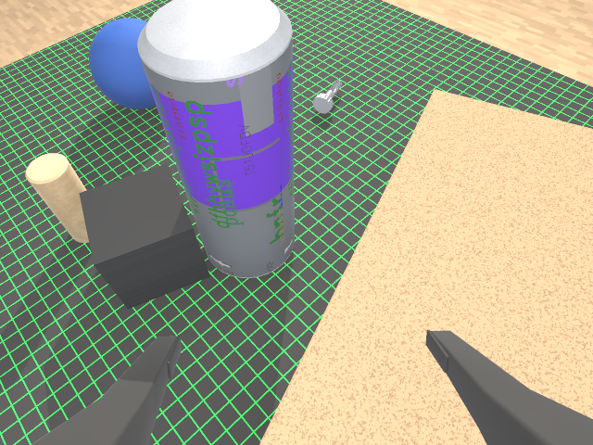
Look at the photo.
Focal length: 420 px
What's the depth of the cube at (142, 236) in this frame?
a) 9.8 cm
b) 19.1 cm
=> b)
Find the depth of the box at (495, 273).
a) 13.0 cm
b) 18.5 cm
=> b)
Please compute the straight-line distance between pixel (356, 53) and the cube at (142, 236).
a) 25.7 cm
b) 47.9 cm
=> a)
